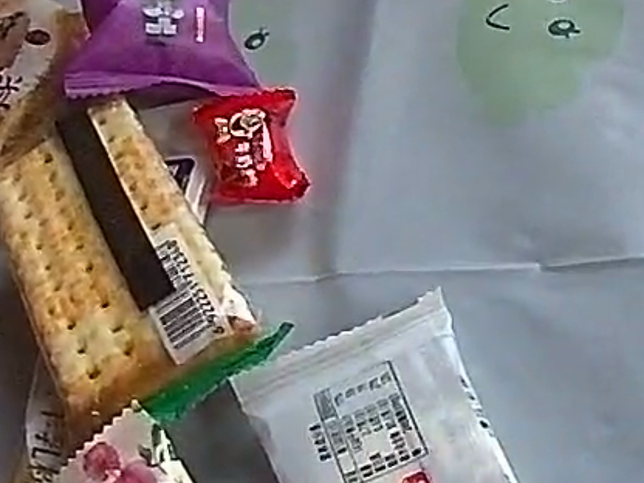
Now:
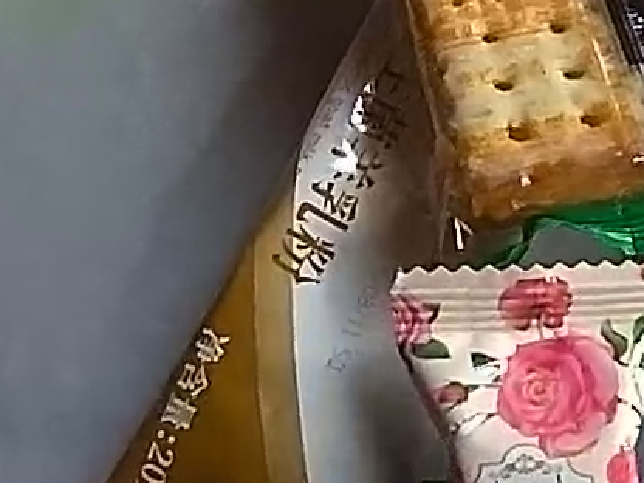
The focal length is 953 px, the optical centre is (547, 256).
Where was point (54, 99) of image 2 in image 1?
out of view
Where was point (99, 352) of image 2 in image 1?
out of view
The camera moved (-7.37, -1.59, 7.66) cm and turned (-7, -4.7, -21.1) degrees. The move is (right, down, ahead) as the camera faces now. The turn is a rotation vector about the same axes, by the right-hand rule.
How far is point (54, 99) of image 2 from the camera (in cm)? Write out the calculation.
Same point in image 1: out of view, so can't triangulate
Depth by eye ~ 16.3 cm
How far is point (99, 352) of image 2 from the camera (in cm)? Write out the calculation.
Same point in image 1: out of view, so can't triangulate
Depth by eye ~ 13.9 cm
